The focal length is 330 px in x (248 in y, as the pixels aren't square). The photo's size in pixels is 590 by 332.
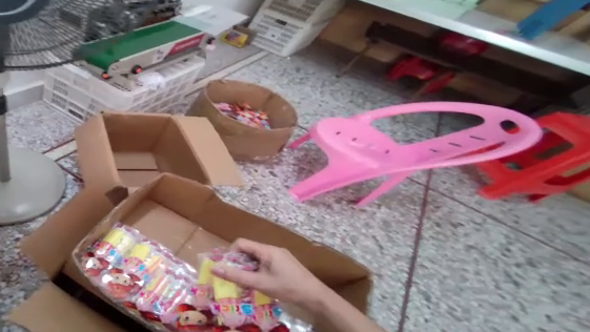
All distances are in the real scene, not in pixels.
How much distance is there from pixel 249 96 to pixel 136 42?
586mm

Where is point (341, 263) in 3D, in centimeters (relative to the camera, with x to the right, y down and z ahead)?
(7.4, 23.7, 74.1)

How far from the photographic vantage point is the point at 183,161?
1173 mm

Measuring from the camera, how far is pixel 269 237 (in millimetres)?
751

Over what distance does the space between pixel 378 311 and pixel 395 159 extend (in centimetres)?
65.6

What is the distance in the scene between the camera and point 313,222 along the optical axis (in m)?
1.429

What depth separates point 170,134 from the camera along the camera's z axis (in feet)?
3.729

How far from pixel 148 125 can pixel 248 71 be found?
1284 mm

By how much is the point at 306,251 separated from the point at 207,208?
0.211 meters

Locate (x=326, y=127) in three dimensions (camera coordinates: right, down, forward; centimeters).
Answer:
(10.6, -19.4, 145.5)

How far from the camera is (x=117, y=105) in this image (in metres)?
0.992

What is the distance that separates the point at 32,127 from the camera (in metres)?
0.981

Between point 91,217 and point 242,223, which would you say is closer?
point 91,217

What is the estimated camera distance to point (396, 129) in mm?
2495

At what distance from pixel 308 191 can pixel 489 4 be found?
2.097m

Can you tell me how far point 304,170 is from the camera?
67.03 inches

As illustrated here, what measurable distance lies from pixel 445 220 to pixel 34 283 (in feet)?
5.656

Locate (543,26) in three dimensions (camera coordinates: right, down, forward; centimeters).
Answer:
(106.1, -90.5, 236.6)

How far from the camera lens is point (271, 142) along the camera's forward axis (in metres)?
1.380
